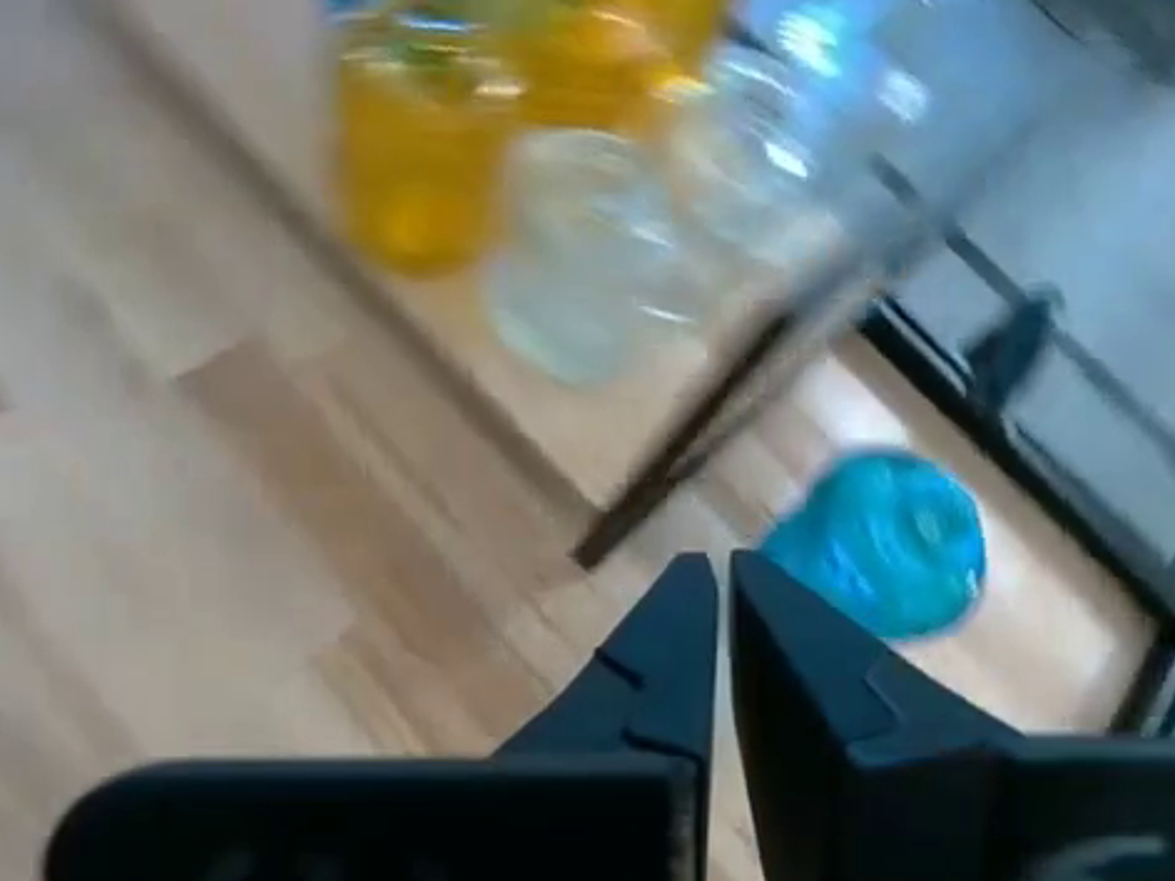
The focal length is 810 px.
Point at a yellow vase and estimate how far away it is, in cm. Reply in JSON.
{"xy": [424, 90], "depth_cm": 25.3}
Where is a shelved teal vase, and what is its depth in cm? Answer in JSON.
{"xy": [880, 538], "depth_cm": 27.7}
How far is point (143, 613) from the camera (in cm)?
27.1
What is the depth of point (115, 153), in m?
0.340
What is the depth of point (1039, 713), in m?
0.363
